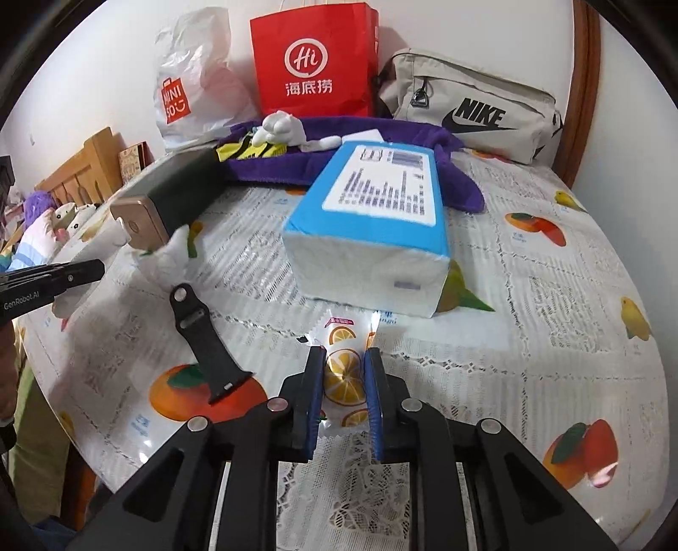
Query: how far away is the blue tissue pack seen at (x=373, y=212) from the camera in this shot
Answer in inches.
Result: 5.4 inches.
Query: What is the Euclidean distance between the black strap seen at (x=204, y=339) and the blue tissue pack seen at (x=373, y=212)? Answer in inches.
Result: 5.2 inches.
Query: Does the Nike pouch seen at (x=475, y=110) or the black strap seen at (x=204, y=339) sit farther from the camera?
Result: The Nike pouch.
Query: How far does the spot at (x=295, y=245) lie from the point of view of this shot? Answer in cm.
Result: 13.7 centimetres.
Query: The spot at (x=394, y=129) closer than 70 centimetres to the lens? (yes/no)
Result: Yes.
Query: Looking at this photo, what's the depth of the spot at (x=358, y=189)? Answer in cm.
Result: 15.4 centimetres.
